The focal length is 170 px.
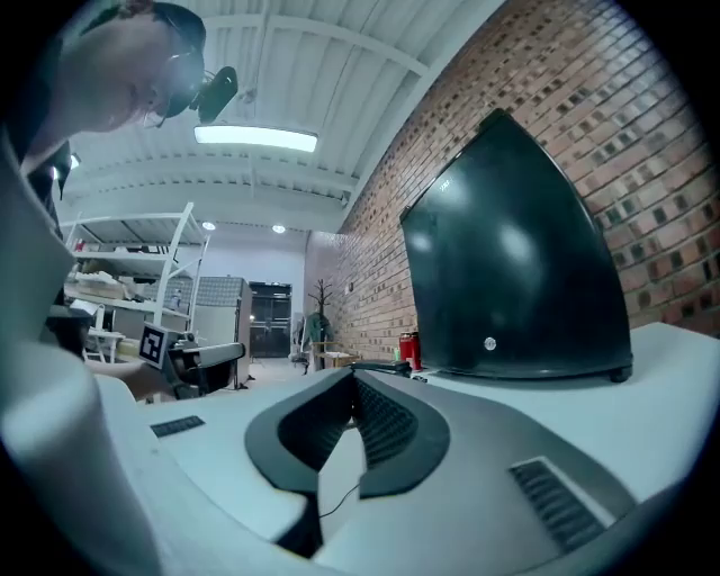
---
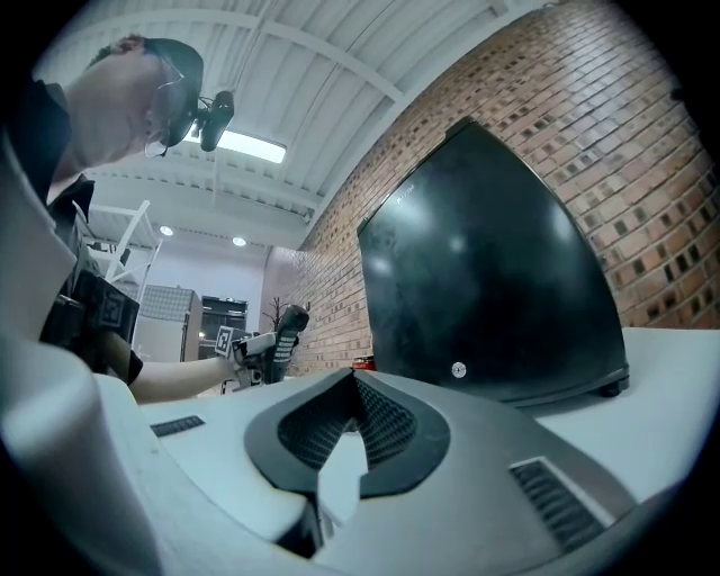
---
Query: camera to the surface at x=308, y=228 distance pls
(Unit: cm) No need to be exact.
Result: 217 cm
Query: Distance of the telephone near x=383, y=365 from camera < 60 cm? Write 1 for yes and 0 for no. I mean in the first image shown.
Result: 1
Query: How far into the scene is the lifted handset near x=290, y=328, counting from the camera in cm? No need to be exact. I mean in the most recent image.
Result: 32 cm
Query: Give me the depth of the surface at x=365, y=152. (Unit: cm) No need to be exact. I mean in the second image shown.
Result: 128 cm
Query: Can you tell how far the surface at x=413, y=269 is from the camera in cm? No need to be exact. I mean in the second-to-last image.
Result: 46 cm
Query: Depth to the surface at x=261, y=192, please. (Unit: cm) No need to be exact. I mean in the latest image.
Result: 188 cm
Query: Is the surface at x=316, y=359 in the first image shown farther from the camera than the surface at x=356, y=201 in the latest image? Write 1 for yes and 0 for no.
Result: 1
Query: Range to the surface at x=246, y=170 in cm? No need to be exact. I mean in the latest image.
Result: 155 cm
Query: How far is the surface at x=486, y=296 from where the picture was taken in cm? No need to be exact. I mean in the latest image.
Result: 19 cm
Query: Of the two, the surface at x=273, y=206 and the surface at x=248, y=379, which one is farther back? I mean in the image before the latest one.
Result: the surface at x=248, y=379
